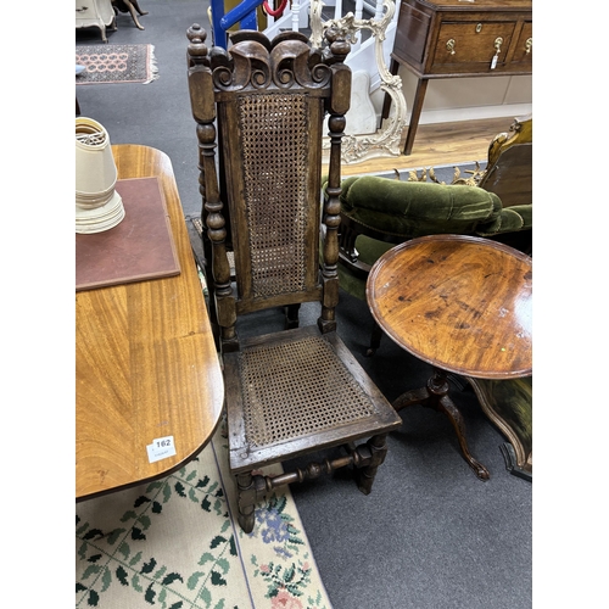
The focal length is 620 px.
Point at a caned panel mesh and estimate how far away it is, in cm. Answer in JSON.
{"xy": [275, 188], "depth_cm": 162.3}
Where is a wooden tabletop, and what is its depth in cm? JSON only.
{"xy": [144, 362], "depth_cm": 134.7}
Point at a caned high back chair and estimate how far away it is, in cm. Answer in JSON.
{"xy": [279, 258], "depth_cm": 172.7}
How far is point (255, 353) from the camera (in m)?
1.784
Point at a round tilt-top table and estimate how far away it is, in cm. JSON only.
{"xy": [454, 316], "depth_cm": 170.5}
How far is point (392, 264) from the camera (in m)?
1.854
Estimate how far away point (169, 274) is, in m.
1.544
